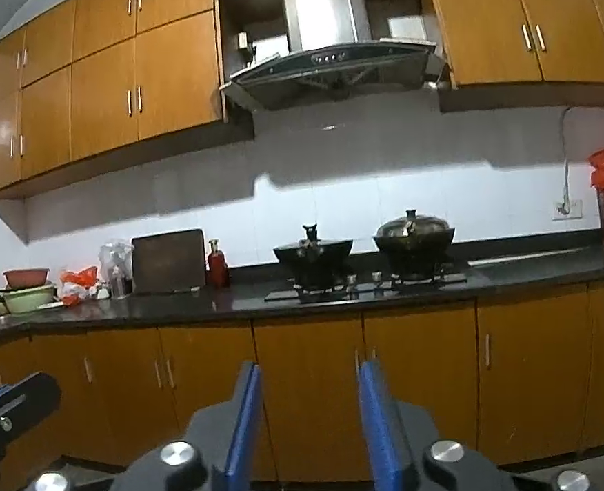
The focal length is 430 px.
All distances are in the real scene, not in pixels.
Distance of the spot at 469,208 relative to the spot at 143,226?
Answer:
roughly 1653 mm
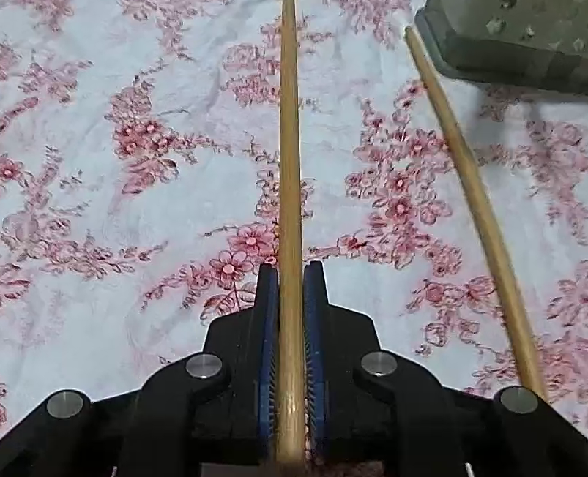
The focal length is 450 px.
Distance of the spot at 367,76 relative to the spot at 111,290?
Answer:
roughly 139 mm
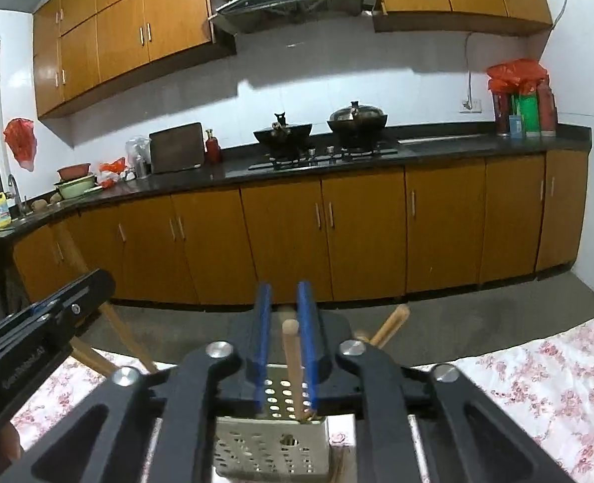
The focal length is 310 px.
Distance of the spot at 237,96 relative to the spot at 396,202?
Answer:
roughly 1209 mm
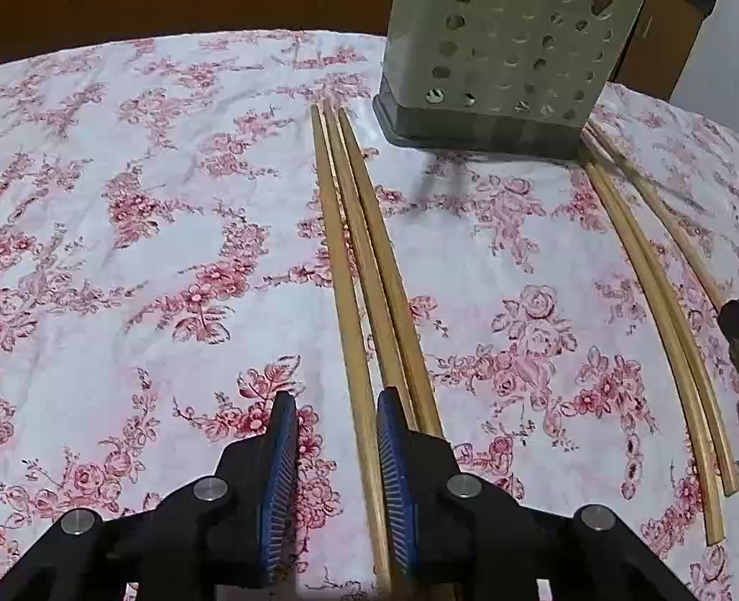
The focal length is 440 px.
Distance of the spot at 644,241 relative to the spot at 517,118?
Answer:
roughly 101 mm
